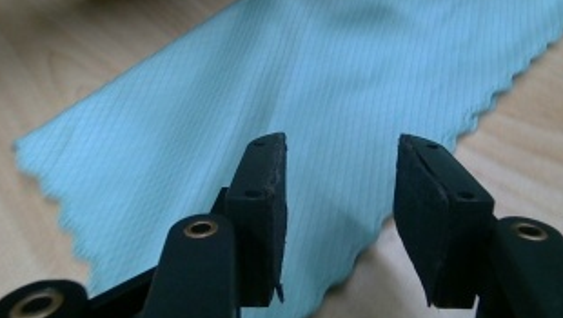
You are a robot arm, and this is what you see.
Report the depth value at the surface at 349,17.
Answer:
18.3 centimeters
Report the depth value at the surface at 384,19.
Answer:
18.0 centimeters
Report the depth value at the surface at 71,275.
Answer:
12.9 centimeters
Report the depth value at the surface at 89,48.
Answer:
19.0 centimeters
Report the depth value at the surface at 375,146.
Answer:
14.2 centimeters
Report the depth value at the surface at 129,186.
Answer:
14.5 centimeters
